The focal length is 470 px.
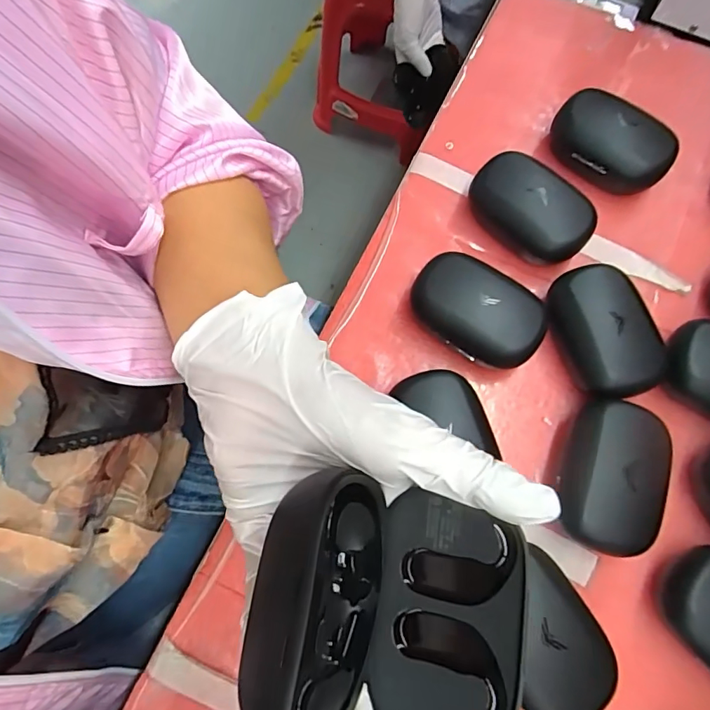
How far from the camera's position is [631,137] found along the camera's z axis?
32.8 cm

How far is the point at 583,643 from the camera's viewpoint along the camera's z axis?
23.7 cm

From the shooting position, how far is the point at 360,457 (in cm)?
16.8

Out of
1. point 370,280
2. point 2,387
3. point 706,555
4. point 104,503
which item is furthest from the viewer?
point 370,280

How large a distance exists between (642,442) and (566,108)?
0.251m

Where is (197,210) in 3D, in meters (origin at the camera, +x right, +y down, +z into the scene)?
(-0.081, -0.074, 0.241)

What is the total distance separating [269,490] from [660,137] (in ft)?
1.148

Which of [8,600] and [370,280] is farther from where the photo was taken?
[370,280]

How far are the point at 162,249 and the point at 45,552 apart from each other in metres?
0.142

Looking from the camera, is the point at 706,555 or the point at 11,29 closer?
the point at 11,29

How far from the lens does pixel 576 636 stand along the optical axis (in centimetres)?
23.8

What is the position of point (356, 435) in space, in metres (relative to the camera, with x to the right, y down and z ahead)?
(0.001, 0.028, 0.166)

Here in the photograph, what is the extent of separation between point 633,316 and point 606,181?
0.116 m

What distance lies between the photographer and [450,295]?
29.4 cm

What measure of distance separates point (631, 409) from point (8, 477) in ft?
0.995

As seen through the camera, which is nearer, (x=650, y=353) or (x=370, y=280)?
(x=650, y=353)

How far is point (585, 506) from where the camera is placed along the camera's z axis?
0.259 m

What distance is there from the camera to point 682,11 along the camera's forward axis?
1.437 ft

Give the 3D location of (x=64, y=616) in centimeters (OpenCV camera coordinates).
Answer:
(-15.5, 13.9, 25.1)

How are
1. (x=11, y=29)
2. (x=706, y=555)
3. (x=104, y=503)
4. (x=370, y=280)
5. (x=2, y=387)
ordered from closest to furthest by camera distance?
1. (x=11, y=29)
2. (x=2, y=387)
3. (x=104, y=503)
4. (x=706, y=555)
5. (x=370, y=280)

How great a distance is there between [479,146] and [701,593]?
0.322 m

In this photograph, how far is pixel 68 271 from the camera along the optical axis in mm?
186

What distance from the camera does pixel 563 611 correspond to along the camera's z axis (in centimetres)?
24.1
